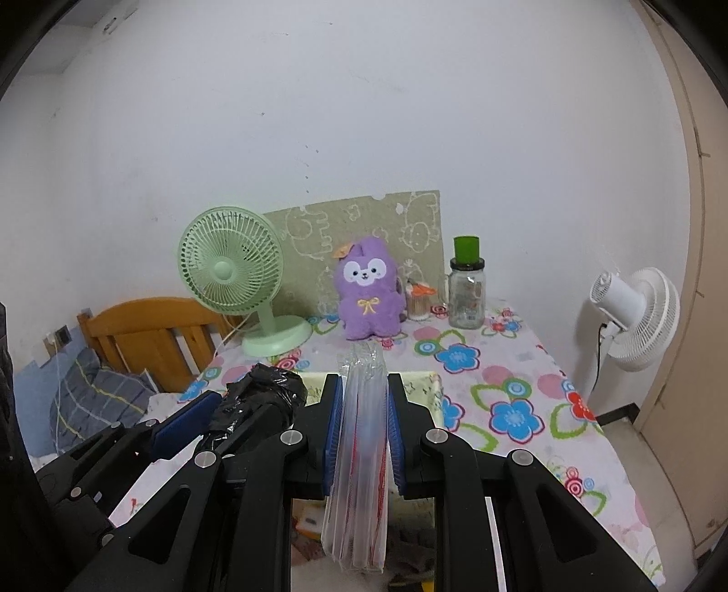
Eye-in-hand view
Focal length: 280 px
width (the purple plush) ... 12.3 cm.
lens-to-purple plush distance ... 57.6 cm.
